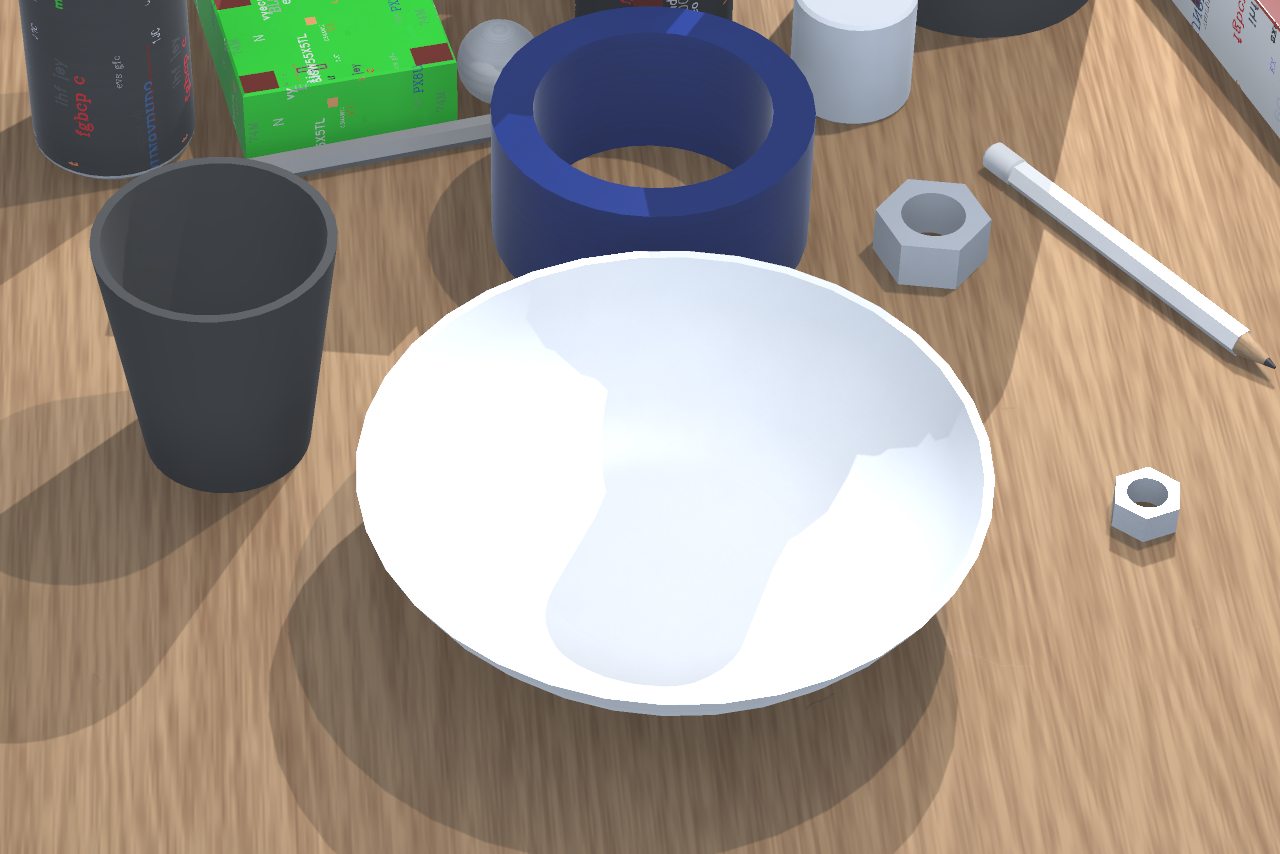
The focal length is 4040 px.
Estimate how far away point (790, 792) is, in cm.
113.7
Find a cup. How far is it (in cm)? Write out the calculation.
Location: (219, 260)
Edge pixels: (180, 483), (225, 157)
Size in pixels = sqrt((225 - 180)**2 + (483 - 157)**2) = 329 px
Actual size ~ 9.9 cm
Depth = focal length * actual size / size in pixels = 4040 * 9.9 / 329 = 121.6 cm
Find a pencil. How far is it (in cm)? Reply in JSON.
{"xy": [1124, 254], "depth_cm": 128.8}
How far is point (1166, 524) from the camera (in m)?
1.207
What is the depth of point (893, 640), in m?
1.119
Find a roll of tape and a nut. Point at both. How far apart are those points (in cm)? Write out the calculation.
Roll of tape: pixel (650, 102), depth ~ 132.1 cm
Nut: pixel (931, 216), depth ~ 130.1 cm
Difference in the image plane ~ 9.8 cm
Depth difference = 132.1 - 130.1 = 2.0 cm
Total distance = sqrt(difference in the image plane**2 + depth difference**2) = sqrt(9.8**2 + 2.0**2) = 10.0 cm
